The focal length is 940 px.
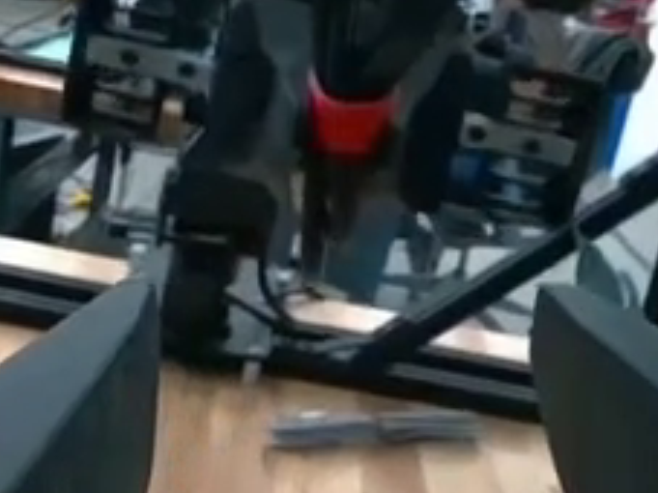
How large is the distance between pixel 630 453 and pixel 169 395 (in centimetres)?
61.9

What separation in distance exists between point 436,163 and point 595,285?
0.623 feet

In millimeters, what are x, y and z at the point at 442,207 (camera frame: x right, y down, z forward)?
(41, -15, 344)

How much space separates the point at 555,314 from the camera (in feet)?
0.338

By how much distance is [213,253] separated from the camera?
724mm

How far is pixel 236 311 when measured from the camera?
764 millimetres

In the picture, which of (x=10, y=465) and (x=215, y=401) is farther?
(x=215, y=401)

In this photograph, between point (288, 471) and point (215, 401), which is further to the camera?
point (215, 401)

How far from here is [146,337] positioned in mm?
96

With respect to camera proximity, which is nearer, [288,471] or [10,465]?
[10,465]

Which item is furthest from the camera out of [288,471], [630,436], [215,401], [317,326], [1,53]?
[1,53]

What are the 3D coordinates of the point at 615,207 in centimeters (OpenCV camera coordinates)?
(20.9, -3.0, 69.6)

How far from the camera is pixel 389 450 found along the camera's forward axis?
673mm

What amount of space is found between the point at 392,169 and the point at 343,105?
0.029 metres

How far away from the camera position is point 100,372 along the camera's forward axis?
0.267 ft

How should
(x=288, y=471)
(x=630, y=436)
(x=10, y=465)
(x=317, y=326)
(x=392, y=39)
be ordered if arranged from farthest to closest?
(x=317, y=326) → (x=288, y=471) → (x=392, y=39) → (x=630, y=436) → (x=10, y=465)

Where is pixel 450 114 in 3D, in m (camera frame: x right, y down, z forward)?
(0.042, -0.046, 0.327)

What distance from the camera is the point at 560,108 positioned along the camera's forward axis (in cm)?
34.3

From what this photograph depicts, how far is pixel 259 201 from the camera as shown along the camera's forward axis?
712 millimetres

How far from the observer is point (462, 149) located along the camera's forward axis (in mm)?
330

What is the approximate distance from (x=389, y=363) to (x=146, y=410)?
0.674 metres

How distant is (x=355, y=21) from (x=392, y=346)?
467 mm

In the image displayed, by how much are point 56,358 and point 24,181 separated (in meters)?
2.071
